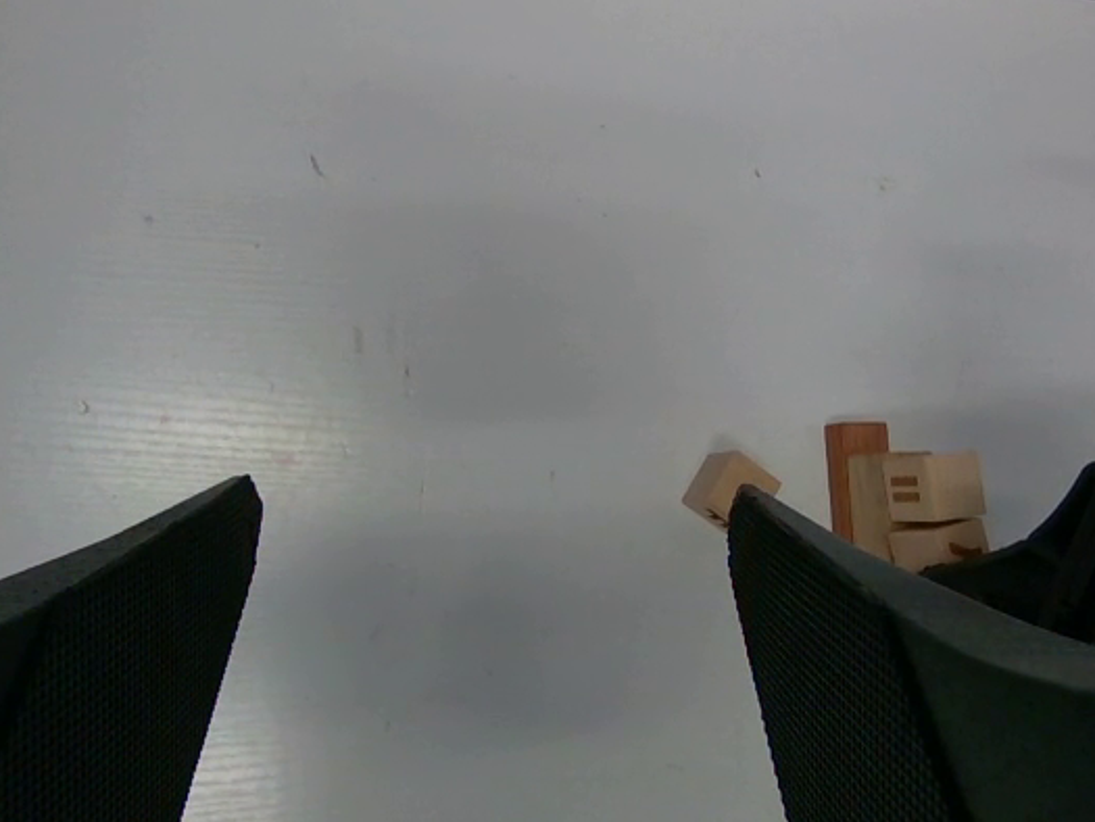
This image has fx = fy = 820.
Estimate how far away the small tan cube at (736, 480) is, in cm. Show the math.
True size: about 3.6 cm
Opposite edges: (711, 520), (751, 459)
Size in the image = sqrt((751 - 711)^2 + (520 - 459)^2) = 73 px
Depth = focal length * true size / size in the image = 820 * 3.6 / 73 = 40.4 cm
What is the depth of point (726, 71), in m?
0.457
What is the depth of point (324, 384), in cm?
38.2
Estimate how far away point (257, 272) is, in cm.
38.1
